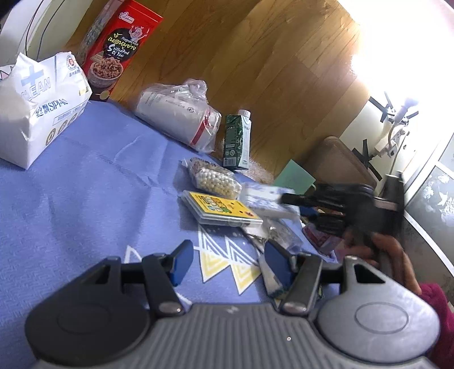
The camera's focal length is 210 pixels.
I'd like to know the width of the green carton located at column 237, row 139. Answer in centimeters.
Width-wise, the green carton located at column 237, row 139 comes in at 5.8 centimeters.
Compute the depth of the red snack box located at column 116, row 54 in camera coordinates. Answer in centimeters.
The distance between the lens and the red snack box located at column 116, row 54 is 25.3 centimeters.
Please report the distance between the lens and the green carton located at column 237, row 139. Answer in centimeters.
Relative to the camera, the green carton located at column 237, row 139 sits at a depth of 44.1 centimeters.
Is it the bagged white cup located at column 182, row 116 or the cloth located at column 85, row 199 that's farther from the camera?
Of the bagged white cup located at column 182, row 116 and the cloth located at column 85, row 199, the one farther from the camera is the bagged white cup.
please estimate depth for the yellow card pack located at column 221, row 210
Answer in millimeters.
The yellow card pack located at column 221, row 210 is at a depth of 237 millimeters.
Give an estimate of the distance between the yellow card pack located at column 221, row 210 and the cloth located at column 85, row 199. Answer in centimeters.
Taking depth into account, the yellow card pack located at column 221, row 210 and the cloth located at column 85, row 199 are 14.4 centimeters apart.
